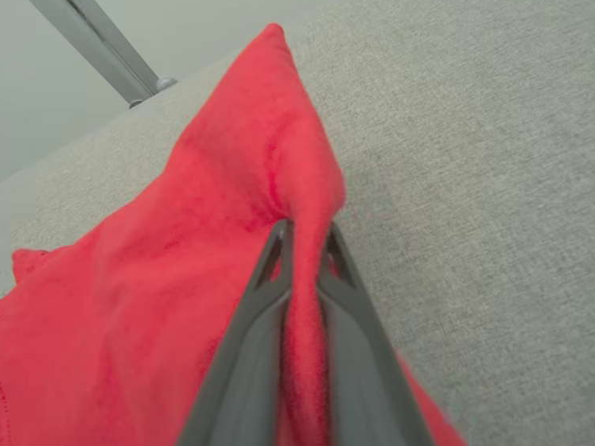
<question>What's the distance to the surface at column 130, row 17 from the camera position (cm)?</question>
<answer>57.7 cm</answer>
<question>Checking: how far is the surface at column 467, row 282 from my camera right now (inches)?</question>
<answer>6.3 in</answer>
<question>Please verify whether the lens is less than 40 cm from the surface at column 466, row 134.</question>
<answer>yes</answer>
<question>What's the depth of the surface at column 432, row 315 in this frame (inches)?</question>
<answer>6.2 in</answer>
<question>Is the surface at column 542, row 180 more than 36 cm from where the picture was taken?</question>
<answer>no</answer>
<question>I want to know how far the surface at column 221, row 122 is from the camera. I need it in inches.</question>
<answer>5.1 in</answer>
